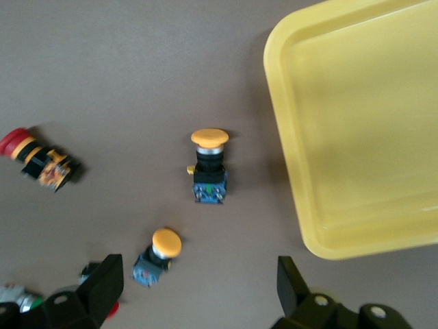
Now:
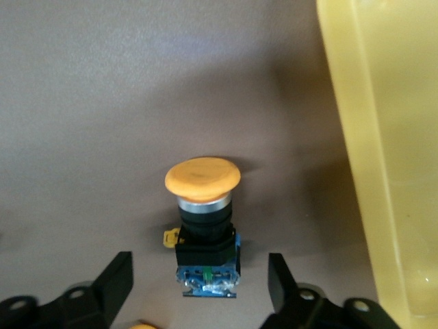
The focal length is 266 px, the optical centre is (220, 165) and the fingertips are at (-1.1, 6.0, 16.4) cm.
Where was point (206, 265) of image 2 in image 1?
[208, 183]
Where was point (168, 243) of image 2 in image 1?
[190, 171]
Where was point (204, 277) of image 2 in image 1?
[207, 191]
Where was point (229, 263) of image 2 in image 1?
[220, 183]
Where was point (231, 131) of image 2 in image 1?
[225, 115]
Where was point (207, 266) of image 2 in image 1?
[208, 184]
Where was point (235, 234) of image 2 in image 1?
[224, 170]
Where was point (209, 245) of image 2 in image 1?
[211, 172]
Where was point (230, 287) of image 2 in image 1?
[220, 198]
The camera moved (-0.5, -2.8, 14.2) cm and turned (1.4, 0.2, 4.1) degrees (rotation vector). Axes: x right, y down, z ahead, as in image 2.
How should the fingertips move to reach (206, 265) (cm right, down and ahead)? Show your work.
Same point in image 1: (208, 183)
Lens distortion: small
Corrected for the turn = (208, 183) rotated by (-1.4, -0.2, -4.1) degrees = (209, 190)
Parallax in y = 190 − 265 = -75 px
Pixels from centre = 190 − 165 = 25 px
Depth = (focal length × move down − pixels from centre × move ahead) ÷ parallax = (266 × (-2.8) − 25 × 14.2) ÷ (-75) = (-744.8 − 355) ÷ (-75) = -1099.8 ÷ (-75) = 14.7 cm
Right of the camera = (x − centre x) × depth ÷ focal length = (206 − 220) × 14.7 ÷ 266 = -0.8 cm
Down from the camera = (y − centre y) × depth ÷ focal length = (265 − 165) × 14.7 ÷ 266 = 5.5 cm
Offset = (right, down, depth) − fingertips = (-0.8, 5.5, 14.7) − (-1.1, 6.0, 16.4) = (0.3, -0.5, -1.7) cm
Would the fingertips close on that exact spot? yes
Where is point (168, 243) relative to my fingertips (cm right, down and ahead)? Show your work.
Same point in image 1: (190, 171)
Lens distortion: small
Corrected for the turn = (190, 171) rotated by (-1.4, -0.2, -4.1) degrees = (190, 180)
Parallax in y = 180 − 243 = -63 px
Pixels from centre = 180 − 165 = 15 px
Depth = (focal length × move down − pixels from centre × move ahead) ÷ parallax = (266 × (-2.8) − 15 × 14.2) ÷ (-63) = (-744.8 − 213) ÷ (-63) = -957.8 ÷ (-63) = 15.2 cm
Right of the camera = (x − centre x) × depth ÷ focal length = (168 − 220) × 15.2 ÷ 266 = -3.0 cm
Down from the camera = (y − centre y) × depth ÷ focal length = (243 − 165) × 15.2 ÷ 266 = 4.5 cm
Offset = (right, down, depth) − fingertips = (-3.0, 4.5, 15.2) − (-1.1, 6.0, 16.4) = (-1.9, -1.5, -1.2) cm
Would the fingertips close on that exact spot? maybe
